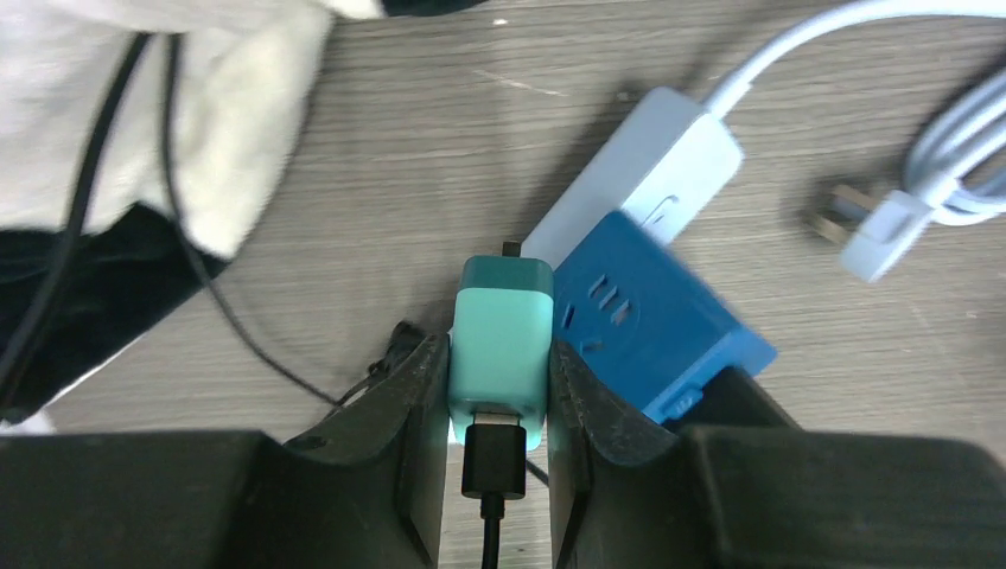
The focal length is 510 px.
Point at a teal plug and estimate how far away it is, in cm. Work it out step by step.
Position in the image: (501, 338)
Edges: (452, 347), (547, 355)
Apparent size = sqrt((547 - 452)**2 + (355 - 347)**2) = 95 px
True size ~ 2.4 cm
Depth = focal length * true size / apparent size = 510 * 2.4 / 95 = 12.9 cm
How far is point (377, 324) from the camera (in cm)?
24.5
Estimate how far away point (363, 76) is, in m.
0.20
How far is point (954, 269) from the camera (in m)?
0.24
